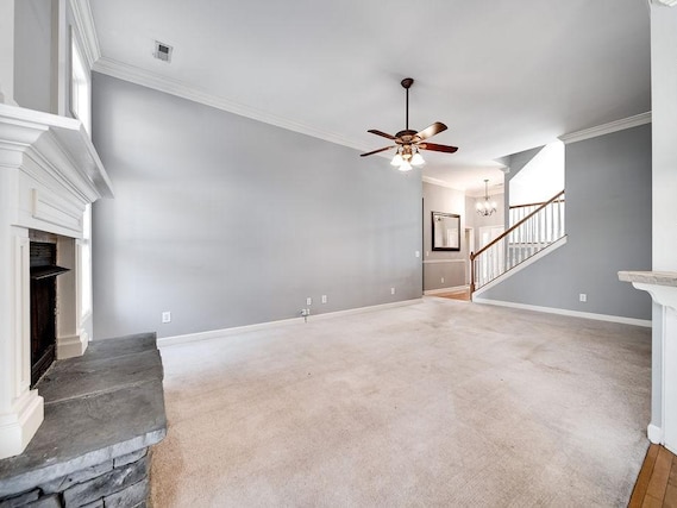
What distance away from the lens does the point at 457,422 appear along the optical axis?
1.78 m

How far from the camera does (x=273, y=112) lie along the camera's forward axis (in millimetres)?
3882

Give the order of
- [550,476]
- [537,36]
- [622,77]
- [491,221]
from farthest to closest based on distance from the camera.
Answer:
1. [491,221]
2. [622,77]
3. [537,36]
4. [550,476]

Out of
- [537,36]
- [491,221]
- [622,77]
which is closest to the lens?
[537,36]

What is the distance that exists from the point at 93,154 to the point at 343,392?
215cm

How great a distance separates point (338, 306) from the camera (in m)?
4.69

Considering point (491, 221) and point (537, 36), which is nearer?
point (537, 36)

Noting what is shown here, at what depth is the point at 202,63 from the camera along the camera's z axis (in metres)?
2.95

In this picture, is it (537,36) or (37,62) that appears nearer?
(37,62)

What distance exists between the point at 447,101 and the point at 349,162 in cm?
177

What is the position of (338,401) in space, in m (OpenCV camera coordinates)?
(0.00, 1.06, 2.06)

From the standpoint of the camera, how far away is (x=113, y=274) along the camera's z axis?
299 cm

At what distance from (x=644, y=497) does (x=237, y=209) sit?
13.0 ft

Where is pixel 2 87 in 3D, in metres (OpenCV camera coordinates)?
(-1.11, -0.55, 0.96)

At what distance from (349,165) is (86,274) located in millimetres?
3748

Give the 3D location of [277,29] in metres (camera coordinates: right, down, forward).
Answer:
(-0.52, -1.93, 2.47)

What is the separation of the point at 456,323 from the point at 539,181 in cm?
416

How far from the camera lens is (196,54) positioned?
2.80 m

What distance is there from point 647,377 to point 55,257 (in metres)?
4.48

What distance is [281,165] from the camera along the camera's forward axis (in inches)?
161

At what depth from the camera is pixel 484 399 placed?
2058mm

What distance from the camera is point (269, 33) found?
2.52 meters

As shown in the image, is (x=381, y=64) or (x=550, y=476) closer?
(x=550, y=476)
